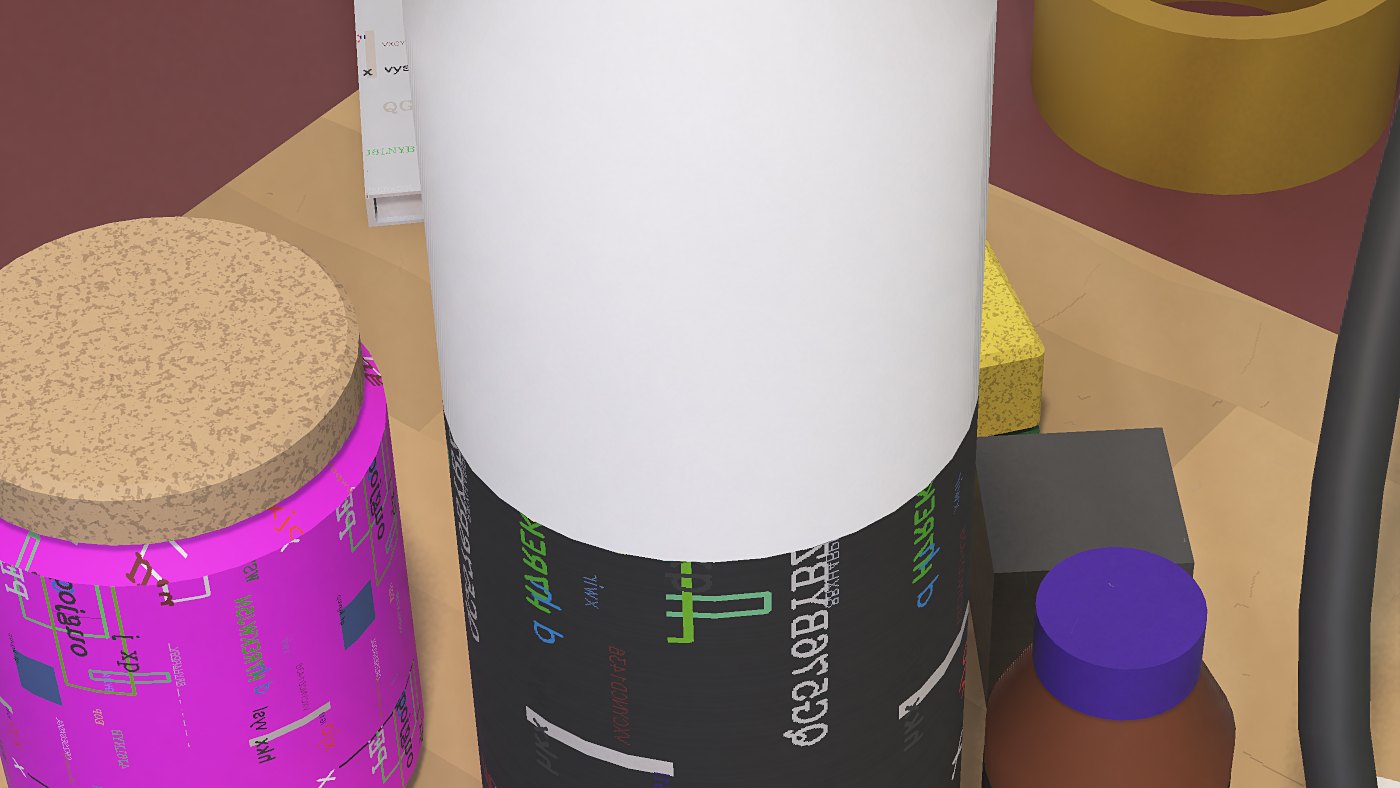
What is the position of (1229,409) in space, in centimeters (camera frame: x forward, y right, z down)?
(73.7, 12.4, 0.4)

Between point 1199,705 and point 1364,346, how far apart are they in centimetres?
7.0

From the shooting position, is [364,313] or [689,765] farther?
[364,313]

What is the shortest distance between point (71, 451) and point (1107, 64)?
32.1cm

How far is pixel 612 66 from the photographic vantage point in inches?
16.96

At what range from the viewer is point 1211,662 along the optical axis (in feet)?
2.22

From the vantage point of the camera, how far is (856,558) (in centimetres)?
49.2

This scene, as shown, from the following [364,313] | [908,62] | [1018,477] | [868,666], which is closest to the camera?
[908,62]

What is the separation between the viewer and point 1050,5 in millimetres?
800

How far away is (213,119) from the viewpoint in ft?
2.73

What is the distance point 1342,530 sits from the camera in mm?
549

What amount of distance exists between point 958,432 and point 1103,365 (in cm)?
25.6

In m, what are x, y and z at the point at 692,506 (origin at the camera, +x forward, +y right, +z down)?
(0.476, -0.001, 0.017)

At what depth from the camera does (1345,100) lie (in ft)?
2.59

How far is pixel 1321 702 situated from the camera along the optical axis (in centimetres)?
55.0

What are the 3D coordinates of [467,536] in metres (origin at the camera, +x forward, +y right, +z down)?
(0.517, -0.038, 0.023)

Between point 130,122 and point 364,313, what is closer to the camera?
point 364,313

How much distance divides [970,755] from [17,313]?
21.6cm

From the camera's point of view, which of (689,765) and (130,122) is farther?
(130,122)

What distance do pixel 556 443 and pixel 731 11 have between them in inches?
3.19

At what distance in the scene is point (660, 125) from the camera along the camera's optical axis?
0.43m

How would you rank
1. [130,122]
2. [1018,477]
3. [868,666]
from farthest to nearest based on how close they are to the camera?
[130,122], [1018,477], [868,666]

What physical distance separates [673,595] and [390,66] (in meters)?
0.37
